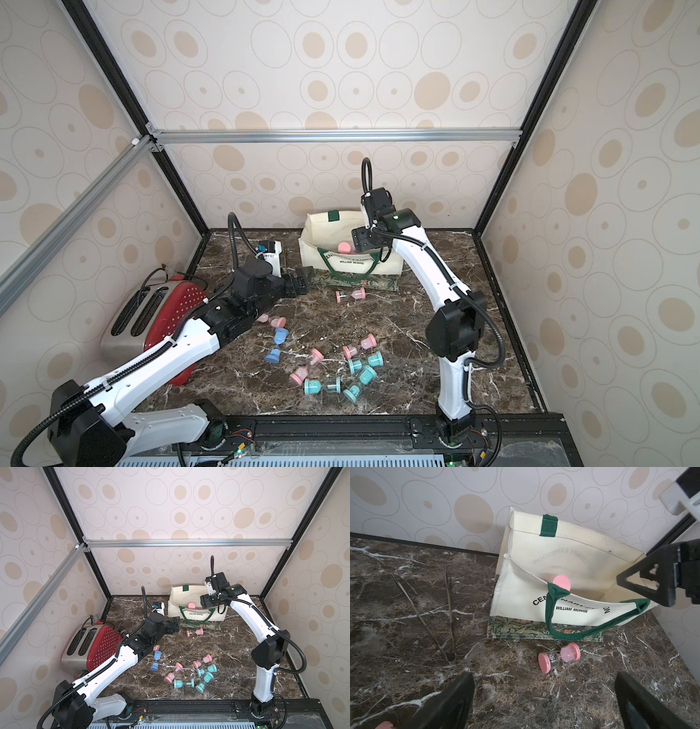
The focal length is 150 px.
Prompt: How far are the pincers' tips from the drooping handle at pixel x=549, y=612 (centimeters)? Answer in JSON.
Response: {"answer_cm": 13.2}

